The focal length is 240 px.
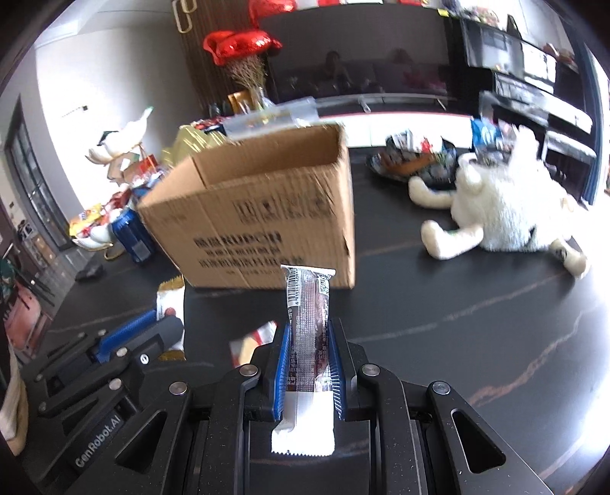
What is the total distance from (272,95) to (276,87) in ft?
0.223

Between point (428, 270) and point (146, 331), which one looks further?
point (428, 270)

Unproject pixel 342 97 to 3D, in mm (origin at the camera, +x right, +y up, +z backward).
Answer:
(222, 1093, -1269)

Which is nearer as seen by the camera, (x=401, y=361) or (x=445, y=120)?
(x=401, y=361)

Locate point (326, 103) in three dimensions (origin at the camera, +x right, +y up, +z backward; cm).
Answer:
(12.3, 106.3, -131.2)

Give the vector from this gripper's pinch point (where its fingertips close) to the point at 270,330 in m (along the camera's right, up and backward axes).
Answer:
(-0.043, -0.038, -0.118)

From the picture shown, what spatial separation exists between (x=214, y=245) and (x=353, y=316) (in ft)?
0.551

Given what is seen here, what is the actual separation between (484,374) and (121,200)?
26.58 inches

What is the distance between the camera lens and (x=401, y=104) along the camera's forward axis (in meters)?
1.195

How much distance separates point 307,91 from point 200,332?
1.582 m

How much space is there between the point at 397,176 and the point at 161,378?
1.617 ft

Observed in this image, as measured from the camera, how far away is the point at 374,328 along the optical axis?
0.229 meters

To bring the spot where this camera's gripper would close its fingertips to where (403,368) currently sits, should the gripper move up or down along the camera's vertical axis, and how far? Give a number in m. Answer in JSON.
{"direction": "down", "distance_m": 0.063}

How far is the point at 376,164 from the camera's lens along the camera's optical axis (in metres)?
0.457

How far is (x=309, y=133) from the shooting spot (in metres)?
0.272

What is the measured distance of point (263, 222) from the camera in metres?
0.207

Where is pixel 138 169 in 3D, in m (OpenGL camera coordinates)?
(-1.729, 0.946, -1.797)

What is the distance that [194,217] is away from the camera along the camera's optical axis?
212 mm

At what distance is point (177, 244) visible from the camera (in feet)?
0.810

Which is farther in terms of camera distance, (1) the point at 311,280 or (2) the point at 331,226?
(2) the point at 331,226

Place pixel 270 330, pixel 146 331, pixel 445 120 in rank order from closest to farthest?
pixel 146 331 → pixel 270 330 → pixel 445 120

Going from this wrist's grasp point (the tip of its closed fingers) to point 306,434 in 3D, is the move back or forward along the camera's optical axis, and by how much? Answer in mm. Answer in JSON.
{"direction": "back", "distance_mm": 39}

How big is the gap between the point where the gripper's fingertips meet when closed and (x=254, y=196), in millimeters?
117

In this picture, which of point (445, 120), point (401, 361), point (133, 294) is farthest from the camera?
point (445, 120)

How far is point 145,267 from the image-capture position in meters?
0.392

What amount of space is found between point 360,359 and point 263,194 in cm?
14.6

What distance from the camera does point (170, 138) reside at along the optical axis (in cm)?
239.7
